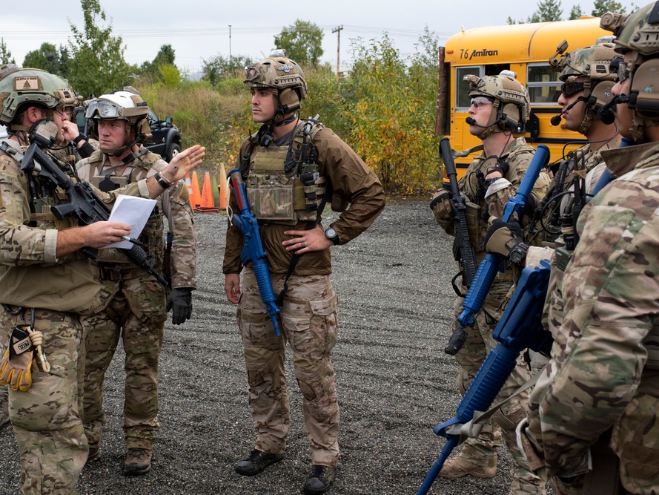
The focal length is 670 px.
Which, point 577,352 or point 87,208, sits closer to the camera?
point 577,352

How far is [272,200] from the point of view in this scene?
13.0ft

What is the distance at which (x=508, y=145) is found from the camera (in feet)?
13.4

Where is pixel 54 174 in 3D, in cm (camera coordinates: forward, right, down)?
(327, -135, -36)

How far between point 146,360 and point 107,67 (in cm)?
1667

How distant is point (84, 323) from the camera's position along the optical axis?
366 cm

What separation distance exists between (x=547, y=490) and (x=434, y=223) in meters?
8.04

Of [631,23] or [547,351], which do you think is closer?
[631,23]

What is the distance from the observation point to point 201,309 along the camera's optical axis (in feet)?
23.5

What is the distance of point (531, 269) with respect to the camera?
2245 millimetres

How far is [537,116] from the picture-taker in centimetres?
1086

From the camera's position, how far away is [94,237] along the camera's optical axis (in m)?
3.22

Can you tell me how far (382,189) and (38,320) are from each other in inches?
84.0

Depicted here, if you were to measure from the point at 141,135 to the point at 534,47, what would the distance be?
26.8ft

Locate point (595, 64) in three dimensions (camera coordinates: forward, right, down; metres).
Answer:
(3.44, 1.36, -0.93)

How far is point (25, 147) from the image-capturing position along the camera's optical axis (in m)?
3.29

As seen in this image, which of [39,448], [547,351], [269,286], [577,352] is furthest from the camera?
[269,286]

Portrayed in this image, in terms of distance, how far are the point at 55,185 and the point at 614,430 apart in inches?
108

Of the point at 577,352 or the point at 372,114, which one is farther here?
the point at 372,114

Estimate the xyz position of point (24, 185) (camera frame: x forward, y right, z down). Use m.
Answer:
(3.21, -1.47, -0.30)

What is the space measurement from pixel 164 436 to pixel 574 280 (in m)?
3.37

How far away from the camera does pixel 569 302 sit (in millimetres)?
1847

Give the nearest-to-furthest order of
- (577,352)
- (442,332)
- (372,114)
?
1. (577,352)
2. (442,332)
3. (372,114)
